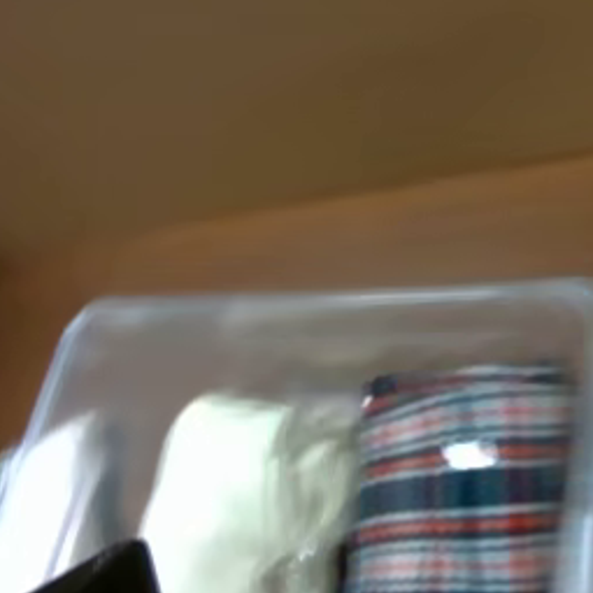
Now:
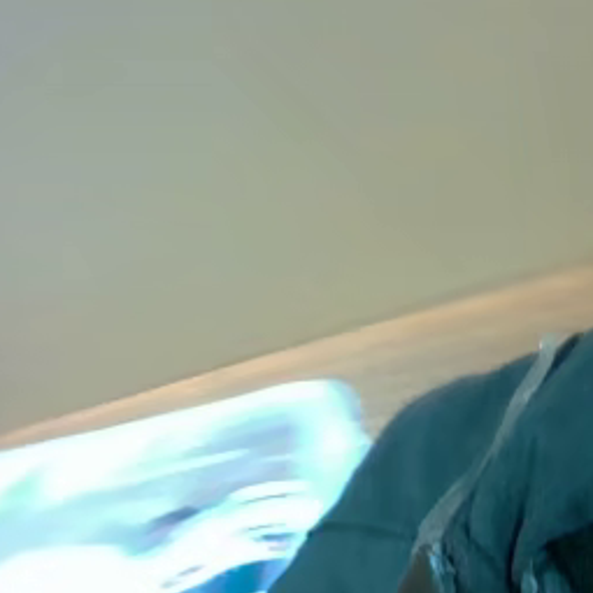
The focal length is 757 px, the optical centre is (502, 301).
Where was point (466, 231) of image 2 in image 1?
out of view
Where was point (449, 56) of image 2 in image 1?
out of view
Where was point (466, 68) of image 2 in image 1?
out of view
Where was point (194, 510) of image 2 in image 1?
[404, 387]
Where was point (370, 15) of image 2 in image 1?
out of view
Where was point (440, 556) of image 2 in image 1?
on the gripper
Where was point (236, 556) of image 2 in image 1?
[462, 454]
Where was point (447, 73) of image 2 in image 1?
out of view
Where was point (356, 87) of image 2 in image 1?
out of view
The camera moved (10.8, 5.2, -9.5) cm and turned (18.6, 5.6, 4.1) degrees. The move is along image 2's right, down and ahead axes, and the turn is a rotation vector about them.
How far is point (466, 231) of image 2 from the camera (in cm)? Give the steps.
Same point in image 1: out of view, so can't triangulate
Depth by eye ~ 55.5 cm
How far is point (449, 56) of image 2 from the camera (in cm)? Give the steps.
Same point in image 1: out of view, so can't triangulate
Depth by eye ~ 44.2 cm
